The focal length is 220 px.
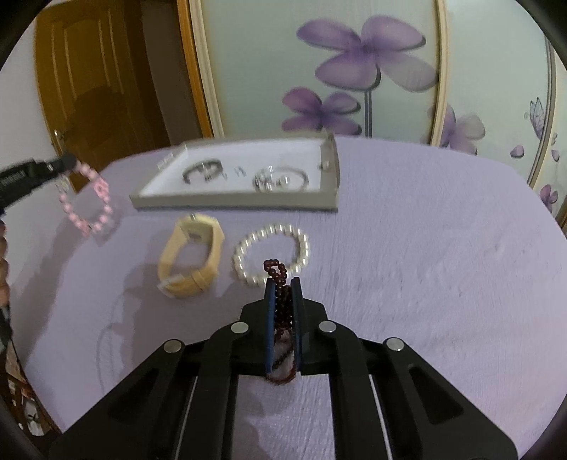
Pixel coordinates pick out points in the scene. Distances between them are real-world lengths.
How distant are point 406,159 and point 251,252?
303 mm

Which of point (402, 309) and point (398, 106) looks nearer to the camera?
point (402, 309)

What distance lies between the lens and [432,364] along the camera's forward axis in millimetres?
107

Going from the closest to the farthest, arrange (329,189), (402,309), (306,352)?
1. (306,352)
2. (402,309)
3. (329,189)

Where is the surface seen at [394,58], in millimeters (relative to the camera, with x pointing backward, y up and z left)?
(-465, 547, -353)

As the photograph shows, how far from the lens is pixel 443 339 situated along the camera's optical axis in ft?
0.39

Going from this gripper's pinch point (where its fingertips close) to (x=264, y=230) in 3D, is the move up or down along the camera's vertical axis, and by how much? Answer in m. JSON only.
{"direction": "up", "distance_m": 0.035}

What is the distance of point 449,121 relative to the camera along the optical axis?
57.4 cm

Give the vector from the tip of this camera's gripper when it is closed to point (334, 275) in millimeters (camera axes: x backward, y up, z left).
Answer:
(-47, -1, -42)

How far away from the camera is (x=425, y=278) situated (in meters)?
0.16

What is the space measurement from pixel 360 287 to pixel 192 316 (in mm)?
140

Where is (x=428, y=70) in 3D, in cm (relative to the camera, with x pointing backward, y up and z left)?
(-45.5, 52.9, -48.3)

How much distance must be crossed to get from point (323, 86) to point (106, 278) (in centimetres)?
74.2

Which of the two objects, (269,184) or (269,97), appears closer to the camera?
(269,184)

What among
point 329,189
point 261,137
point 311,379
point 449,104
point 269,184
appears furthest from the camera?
point 449,104

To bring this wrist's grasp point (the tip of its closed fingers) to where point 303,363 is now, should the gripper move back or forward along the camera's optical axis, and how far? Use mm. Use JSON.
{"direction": "back", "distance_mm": 68}

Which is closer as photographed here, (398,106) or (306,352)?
(306,352)

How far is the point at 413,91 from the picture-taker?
0.53 m

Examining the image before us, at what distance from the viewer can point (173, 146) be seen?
72.92 inches

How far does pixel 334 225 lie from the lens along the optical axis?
21.9cm

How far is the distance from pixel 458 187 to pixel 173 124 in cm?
228.8

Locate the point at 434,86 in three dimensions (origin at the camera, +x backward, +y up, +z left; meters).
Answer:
(-0.486, 0.489, -0.517)

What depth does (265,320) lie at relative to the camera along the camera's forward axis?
0.271 ft

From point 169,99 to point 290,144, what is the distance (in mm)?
2057

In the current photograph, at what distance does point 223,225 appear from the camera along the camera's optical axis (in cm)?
23.5

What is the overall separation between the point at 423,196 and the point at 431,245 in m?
0.09

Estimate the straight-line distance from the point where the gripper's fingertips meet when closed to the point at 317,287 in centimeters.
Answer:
4.9
